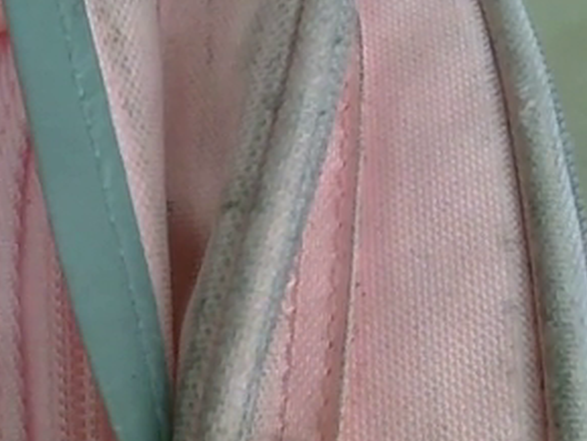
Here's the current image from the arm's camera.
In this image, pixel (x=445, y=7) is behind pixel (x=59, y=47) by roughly 0.030 metres.
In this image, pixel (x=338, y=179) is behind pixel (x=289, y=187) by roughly 0.027 metres.
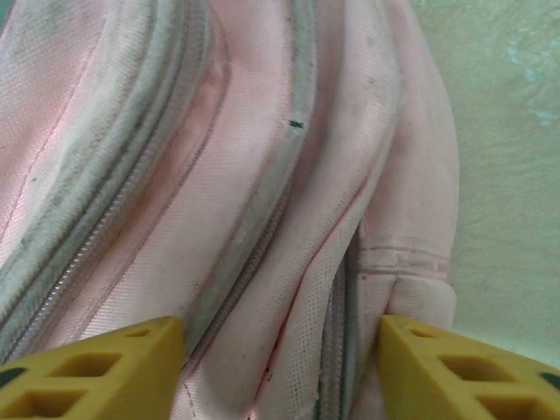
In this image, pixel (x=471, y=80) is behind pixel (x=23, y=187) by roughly 0.035 metres.
